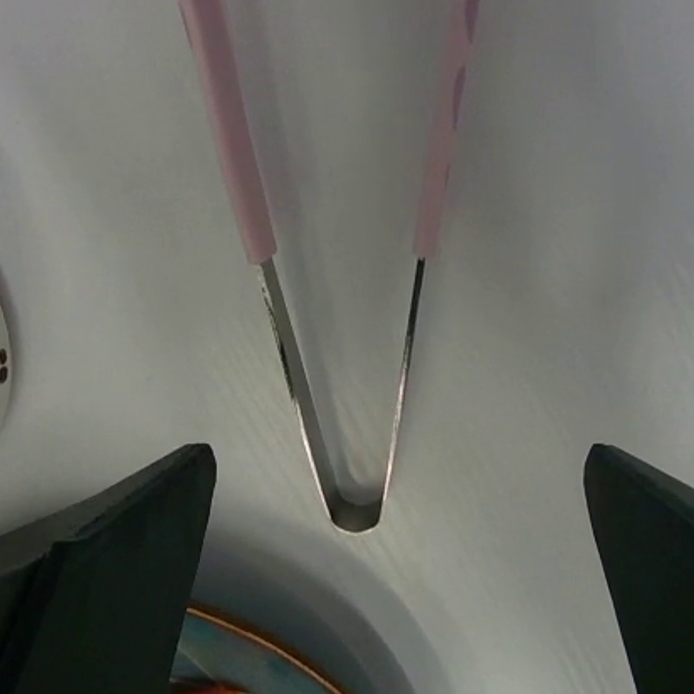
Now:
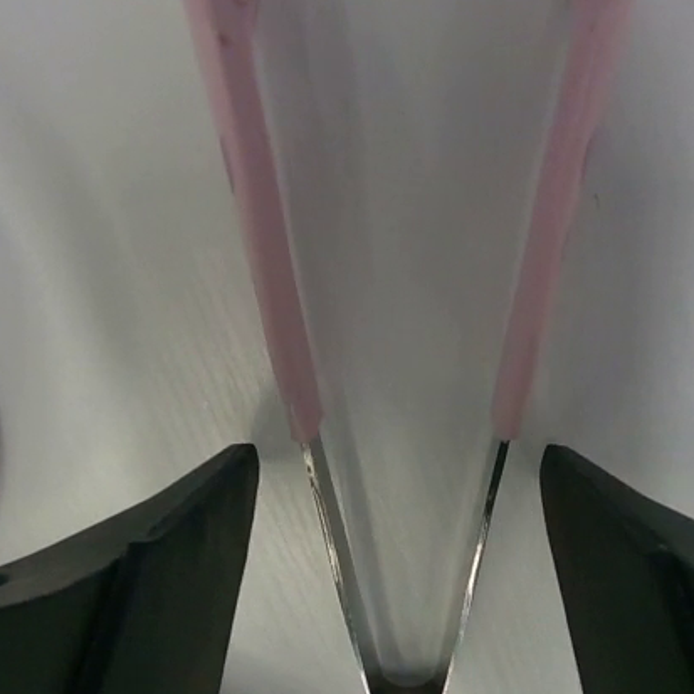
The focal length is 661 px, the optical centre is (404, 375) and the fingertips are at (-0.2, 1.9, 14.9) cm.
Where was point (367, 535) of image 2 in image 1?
[319, 365]
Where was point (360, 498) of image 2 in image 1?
[308, 330]
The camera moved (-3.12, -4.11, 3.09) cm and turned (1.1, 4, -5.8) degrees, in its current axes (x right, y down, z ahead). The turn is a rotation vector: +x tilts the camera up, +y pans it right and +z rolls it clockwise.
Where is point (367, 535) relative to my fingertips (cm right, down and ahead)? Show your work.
In image 1: (319, 365)
Lens distortion: small
With the camera's turn undone = (319, 365) rotated by (-1.1, -4, 5.8) degrees = (273, 367)
Disparity in y = 367 - 535 = -168 px
Pixels from centre = 367 - 375 = -8 px
Depth = (focal length · move down - pixels from centre · move ahead) / disparity = (661 · (-4.11) - (-8) · 3.09) / (-168) = (-2716.71 - (-24.72)) / (-168) = -2691.99 / (-168) = 16.0 cm
Right of the camera = (x - centre x) · depth / focal length = (367 - 404) · 16.0 / 661 = -0.9 cm
Down from the camera = (y - centre y) · depth / focal length = (535 - 375) · 16.0 / 661 = 3.9 cm
Offset = (right, down, depth) - fingertips = (-0.9, 3.9, 16.0) - (-0.2, 1.9, 14.9) = (-0.7, 2.0, 1.1) cm
If I closed now, would that point be between the fingertips? no
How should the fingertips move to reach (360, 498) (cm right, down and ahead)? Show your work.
In image 1: (308, 330)
Lens distortion: small
With the camera's turn undone = (308, 330) rotated by (-1.1, -4, 5.8) degrees = (265, 330)
Disparity in y = 330 - 498 = -168 px
Pixels from centre = 330 - 375 = -45 px
Depth = (focal length · move down - pixels from centre · move ahead) / disparity = (661 · (-4.11) - (-45) · 3.09) / (-168) = (-2716.71 - (-139.05)) / (-168) = -2577.66 / (-168) = 15.3 cm
Right of the camera = (x - centre x) · depth / focal length = (360 - 404) · 15.3 / 661 = -1.0 cm
Down from the camera = (y - centre y) · depth / focal length = (498 - 375) · 15.3 / 661 = 2.8 cm
Offset = (right, down, depth) - fingertips = (-1.0, 2.8, 15.3) - (-0.2, 1.9, 14.9) = (-0.8, 0.9, 0.4) cm
If I closed now, would that point be between the fingertips? yes
